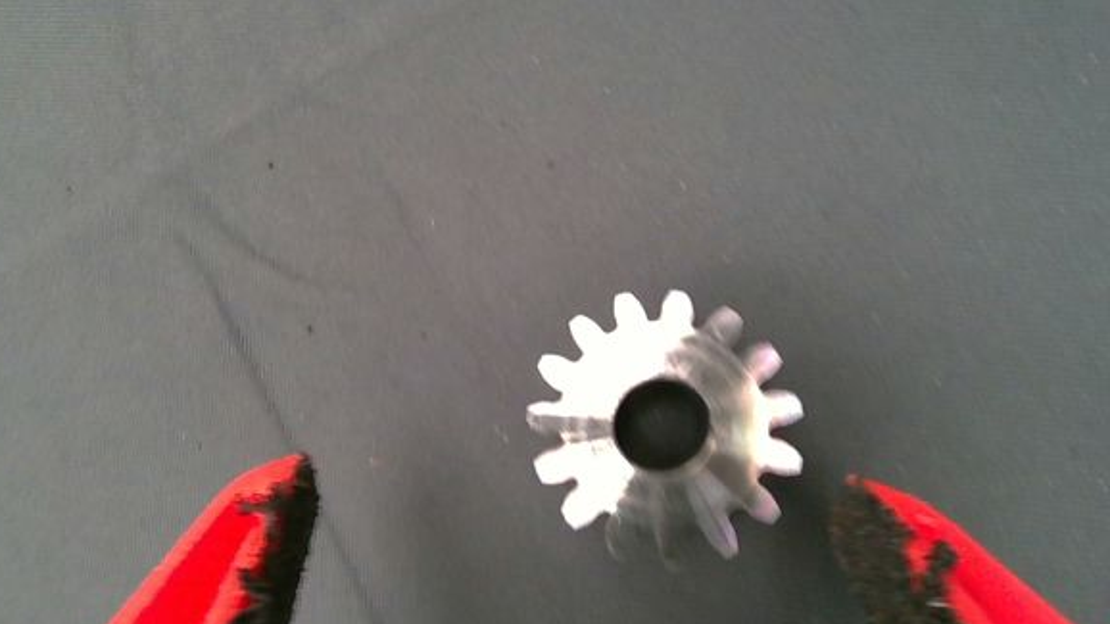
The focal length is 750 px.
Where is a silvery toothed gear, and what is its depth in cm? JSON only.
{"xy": [663, 417], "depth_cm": 11.2}
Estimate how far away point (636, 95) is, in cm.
14.4
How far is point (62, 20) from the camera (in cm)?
16.4
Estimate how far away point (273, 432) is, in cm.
14.5
